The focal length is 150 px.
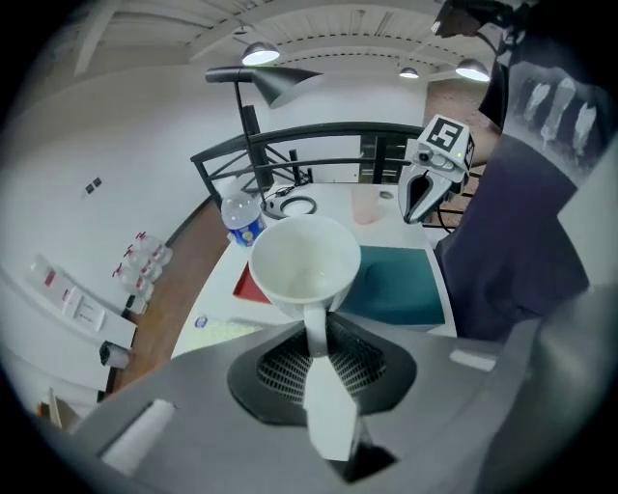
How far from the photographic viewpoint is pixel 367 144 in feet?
10.312

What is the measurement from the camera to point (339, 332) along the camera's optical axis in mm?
84

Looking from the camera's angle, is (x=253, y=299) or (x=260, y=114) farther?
(x=260, y=114)

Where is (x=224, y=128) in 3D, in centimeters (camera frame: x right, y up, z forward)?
(-172.5, 226.0, 215.7)

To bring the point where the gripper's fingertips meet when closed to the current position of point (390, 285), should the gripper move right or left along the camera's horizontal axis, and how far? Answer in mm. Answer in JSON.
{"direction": "right", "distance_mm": 123}

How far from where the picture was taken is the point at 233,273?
36.0cm

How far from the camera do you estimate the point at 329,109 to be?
2.815 metres

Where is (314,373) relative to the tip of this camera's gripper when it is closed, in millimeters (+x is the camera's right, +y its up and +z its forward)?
(-5, -168, 89)

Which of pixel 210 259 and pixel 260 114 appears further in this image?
pixel 260 114

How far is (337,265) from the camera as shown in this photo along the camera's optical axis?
0.133 m

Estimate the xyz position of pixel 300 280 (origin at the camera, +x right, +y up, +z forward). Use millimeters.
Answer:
(-12, -37, 143)

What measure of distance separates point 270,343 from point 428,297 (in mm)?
250

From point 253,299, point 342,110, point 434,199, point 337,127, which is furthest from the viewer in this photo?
point 342,110

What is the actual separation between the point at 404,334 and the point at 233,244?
0.481m

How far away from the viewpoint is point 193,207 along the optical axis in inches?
78.91

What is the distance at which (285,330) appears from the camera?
8.5 centimetres

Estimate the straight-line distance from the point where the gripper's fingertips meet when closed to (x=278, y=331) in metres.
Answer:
0.040

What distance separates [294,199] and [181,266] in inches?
73.07

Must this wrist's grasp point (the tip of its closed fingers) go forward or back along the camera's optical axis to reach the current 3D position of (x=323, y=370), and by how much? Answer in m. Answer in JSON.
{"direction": "forward", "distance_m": 0.092}

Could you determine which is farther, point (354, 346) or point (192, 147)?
point (192, 147)

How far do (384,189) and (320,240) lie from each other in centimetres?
55.7

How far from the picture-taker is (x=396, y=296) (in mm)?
208

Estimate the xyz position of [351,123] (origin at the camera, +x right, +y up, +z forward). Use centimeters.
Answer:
(22.4, 68.5, 67.9)

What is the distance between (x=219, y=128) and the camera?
6.733ft

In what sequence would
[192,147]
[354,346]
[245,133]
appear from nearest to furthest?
[354,346] → [245,133] → [192,147]

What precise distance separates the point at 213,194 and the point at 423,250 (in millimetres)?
1574
